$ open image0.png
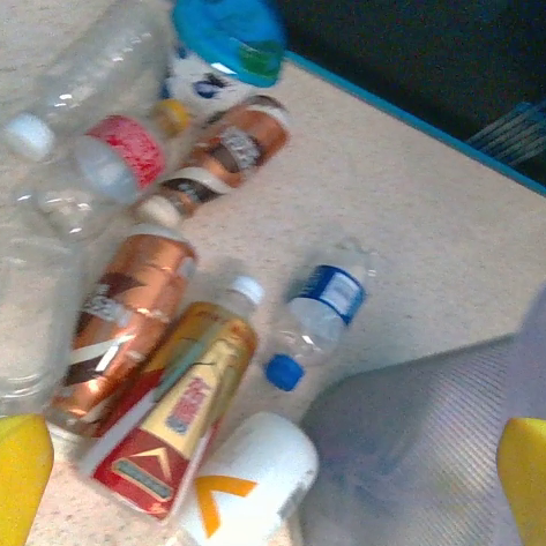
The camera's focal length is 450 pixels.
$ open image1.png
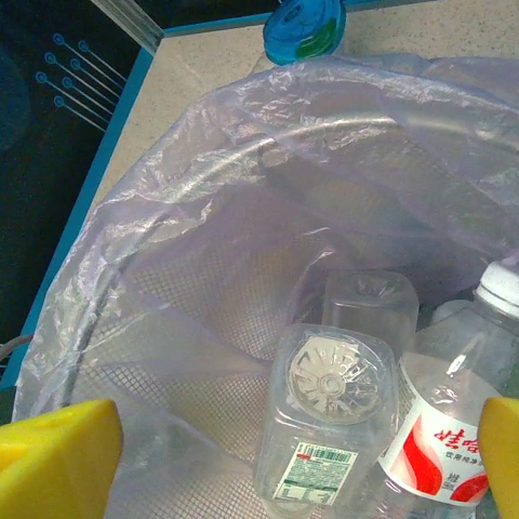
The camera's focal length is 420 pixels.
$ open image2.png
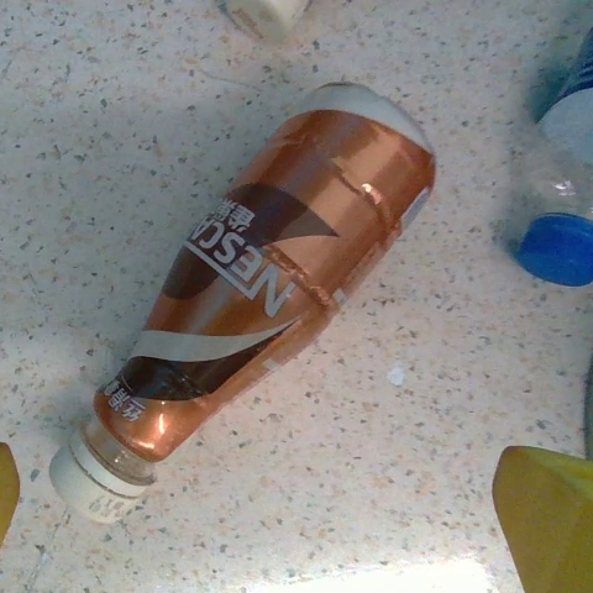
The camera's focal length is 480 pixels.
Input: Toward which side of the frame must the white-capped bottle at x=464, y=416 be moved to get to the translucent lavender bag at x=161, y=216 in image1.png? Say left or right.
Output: Left
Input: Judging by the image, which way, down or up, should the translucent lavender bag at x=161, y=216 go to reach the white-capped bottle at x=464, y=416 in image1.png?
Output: Down
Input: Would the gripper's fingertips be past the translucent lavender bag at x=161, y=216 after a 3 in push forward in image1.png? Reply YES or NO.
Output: NO
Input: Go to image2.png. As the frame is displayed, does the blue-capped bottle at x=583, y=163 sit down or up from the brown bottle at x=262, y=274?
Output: Up
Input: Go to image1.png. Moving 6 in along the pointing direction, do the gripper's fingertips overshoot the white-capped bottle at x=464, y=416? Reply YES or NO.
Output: YES
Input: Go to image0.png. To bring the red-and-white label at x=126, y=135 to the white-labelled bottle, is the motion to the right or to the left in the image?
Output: Right
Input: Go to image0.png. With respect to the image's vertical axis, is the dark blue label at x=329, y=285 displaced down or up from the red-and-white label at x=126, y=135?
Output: Down
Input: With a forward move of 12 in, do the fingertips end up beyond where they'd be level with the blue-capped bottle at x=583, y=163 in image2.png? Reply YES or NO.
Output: YES
